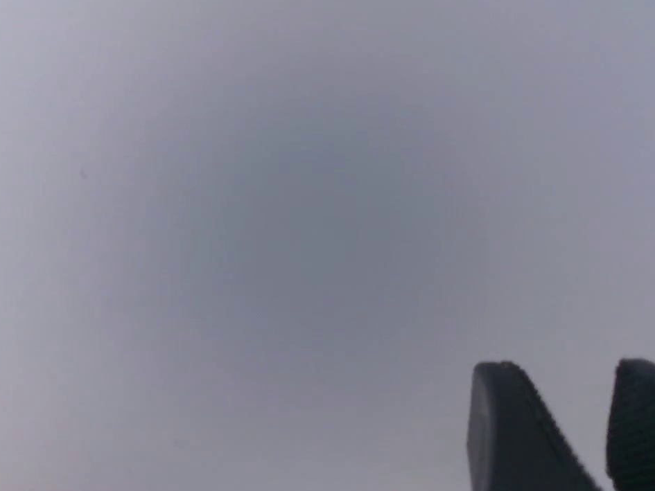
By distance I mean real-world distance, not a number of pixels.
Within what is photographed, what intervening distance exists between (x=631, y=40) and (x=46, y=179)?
39.7 cm

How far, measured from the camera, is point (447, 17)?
0.417 meters

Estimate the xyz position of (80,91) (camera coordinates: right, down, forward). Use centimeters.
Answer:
(-16.0, -10.0, 40.8)

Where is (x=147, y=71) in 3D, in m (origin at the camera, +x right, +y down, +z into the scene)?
(-0.117, -0.113, 0.409)

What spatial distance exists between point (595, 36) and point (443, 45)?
0.100 m

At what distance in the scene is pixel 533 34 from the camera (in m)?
0.422

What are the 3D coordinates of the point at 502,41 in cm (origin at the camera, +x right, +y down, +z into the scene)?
(11.5, -13.5, 42.1)

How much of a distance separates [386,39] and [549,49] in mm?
108

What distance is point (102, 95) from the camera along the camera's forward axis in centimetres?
40.9

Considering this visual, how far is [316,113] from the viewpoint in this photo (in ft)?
1.376

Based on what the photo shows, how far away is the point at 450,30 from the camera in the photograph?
419 millimetres

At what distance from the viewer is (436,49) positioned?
420 millimetres

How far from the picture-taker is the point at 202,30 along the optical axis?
409 mm

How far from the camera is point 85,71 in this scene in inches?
16.00

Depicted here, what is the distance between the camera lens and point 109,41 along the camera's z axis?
1.331ft
